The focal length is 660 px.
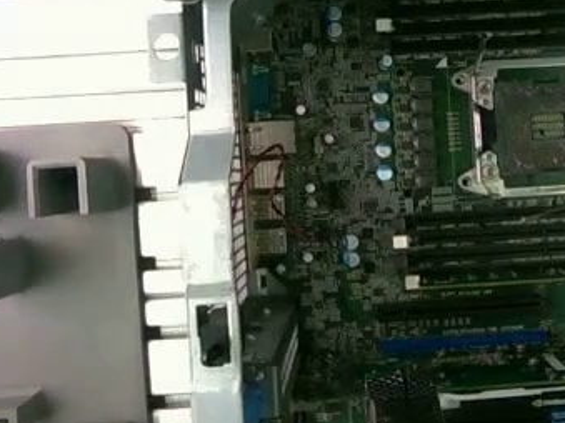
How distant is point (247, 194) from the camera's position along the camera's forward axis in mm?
340

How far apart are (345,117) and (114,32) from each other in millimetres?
145

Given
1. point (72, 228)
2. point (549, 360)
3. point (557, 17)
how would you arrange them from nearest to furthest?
point (549, 360) < point (557, 17) < point (72, 228)

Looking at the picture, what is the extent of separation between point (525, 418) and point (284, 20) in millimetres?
253

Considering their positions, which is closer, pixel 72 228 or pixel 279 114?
pixel 279 114

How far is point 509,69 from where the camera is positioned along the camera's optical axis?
1.131ft

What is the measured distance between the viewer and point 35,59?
0.394m

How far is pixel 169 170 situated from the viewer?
390 mm

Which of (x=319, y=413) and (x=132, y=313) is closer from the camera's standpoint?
(x=319, y=413)

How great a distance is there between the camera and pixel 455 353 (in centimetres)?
33.8

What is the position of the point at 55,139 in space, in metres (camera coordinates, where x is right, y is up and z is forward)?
(-0.128, 0.042, 0.391)

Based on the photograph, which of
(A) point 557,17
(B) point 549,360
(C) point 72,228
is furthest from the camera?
(C) point 72,228

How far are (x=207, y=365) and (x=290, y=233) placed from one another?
0.484 feet

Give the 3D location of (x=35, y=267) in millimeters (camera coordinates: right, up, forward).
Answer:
(-138, -30, 396)

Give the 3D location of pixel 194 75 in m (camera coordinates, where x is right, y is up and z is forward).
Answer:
(-0.030, 0.047, 0.229)

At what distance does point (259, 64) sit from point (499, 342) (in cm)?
19.6

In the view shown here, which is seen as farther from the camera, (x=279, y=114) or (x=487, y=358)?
(x=279, y=114)

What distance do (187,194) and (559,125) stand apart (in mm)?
225

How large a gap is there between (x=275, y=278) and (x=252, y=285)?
25mm

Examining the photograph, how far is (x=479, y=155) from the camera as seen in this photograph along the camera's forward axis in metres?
0.348

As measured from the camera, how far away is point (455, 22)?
1.133ft

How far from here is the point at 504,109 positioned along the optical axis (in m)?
0.346

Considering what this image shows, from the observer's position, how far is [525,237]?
0.351 m
